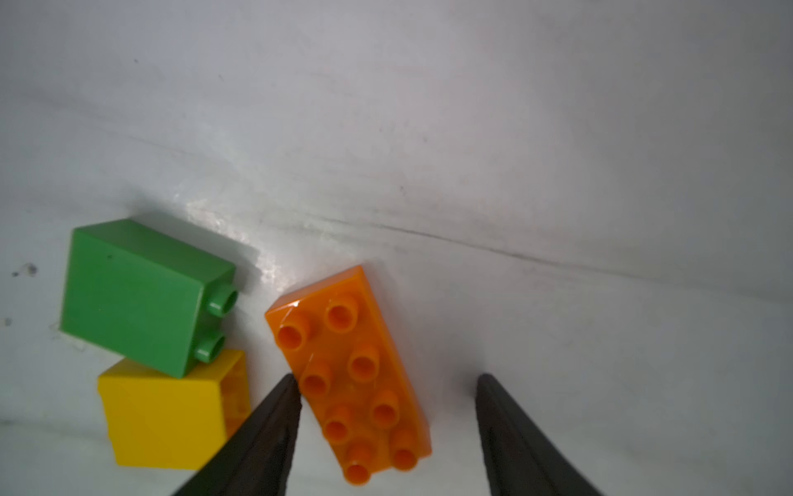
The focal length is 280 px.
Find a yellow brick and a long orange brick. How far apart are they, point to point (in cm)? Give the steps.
Yellow brick: pixel (167, 412), depth: about 8.7 cm
Long orange brick: pixel (347, 373), depth: about 8.5 cm
Difference across the image: about 5.8 cm
Depth difference = 8.7 - 8.5 = 0.2 cm
Distance = sqrt(difference across the image^2 + depth difference^2) = sqrt(5.8^2 + 0.2^2) = 5.8 cm
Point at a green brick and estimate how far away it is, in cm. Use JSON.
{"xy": [142, 296], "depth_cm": 7.9}
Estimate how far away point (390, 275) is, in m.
0.090
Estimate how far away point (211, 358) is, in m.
0.089
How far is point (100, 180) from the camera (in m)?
0.087
